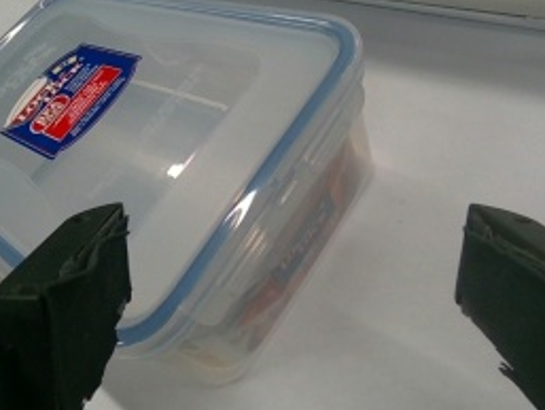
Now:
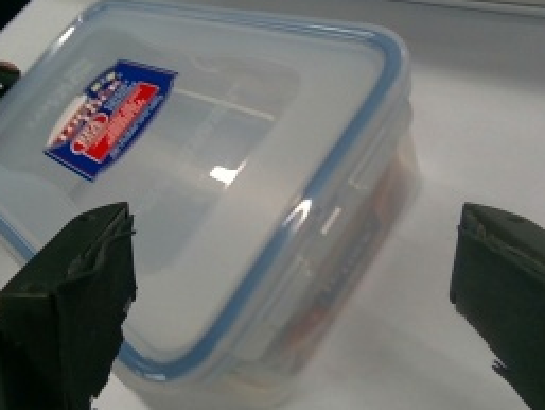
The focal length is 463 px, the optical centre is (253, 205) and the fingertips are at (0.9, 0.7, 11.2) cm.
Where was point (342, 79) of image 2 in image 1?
[299, 64]
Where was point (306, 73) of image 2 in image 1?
[266, 58]
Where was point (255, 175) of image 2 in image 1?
[210, 158]
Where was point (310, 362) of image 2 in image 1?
[267, 340]
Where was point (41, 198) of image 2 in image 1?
out of view
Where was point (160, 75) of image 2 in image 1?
[122, 58]
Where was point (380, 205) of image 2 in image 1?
[334, 186]
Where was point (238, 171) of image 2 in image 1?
[195, 152]
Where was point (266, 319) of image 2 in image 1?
[224, 285]
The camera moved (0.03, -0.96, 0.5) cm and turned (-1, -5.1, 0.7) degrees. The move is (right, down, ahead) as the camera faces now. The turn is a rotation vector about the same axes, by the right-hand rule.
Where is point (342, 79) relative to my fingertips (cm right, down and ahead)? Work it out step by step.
In image 1: (299, 64)
Lens distortion: small
Without the rotation = (299, 64) rotated by (1, 5.1, -0.7) degrees = (340, 52)
Shift in y = 52 − 79 = -27 px
Pixels from centre = 52 − 205 = -153 px
Depth = (focal length × move down − pixels from centre × move ahead) ÷ shift = (463 × (-0.96) − (-153) × 0.5) ÷ (-27) = (-444.48 − (-76.5)) ÷ (-27) = -367.98 ÷ (-27) = 13.6 cm
Right of the camera = (x − centre x) × depth ÷ focal length = (342 − 253) × 13.6 ÷ 463 = 2.6 cm
Down from the camera = (y − centre y) × depth ÷ focal length = (79 − 205) × 13.6 ÷ 463 = -3.7 cm
From the fingertips = (right, down, depth) − fingertips = (2.6, -3.7, 13.6) − (0.9, 0.7, 11.2) = (1.7, -4.4, 2.4) cm
Would closing now pinch that exact spot? no
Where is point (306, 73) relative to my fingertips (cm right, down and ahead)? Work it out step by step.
In image 1: (266, 58)
Lens distortion: small
Without the rotation = (266, 58) rotated by (1, 5.1, -0.7) degrees = (306, 48)
Shift in y = 48 − 73 = -25 px
Pixels from centre = 48 − 205 = -157 px
Depth = (focal length × move down − pixels from centre × move ahead) ÷ shift = (463 × (-0.96) − (-157) × 0.5) ÷ (-25) = (-444.48 − (-78.5)) ÷ (-25) = -365.98 ÷ (-25) = 14.6 cm
Right of the camera = (x − centre x) × depth ÷ focal length = (306 − 253) × 14.6 ÷ 463 = 1.7 cm
Down from the camera = (y − centre y) × depth ÷ focal length = (73 − 205) × 14.6 ÷ 463 = -4.2 cm
From the fingertips = (right, down, depth) − fingertips = (1.7, -4.2, 14.6) − (0.9, 0.7, 11.2) = (0.8, -4.9, 3.4) cm
Would closing now pinch that exact spot? no
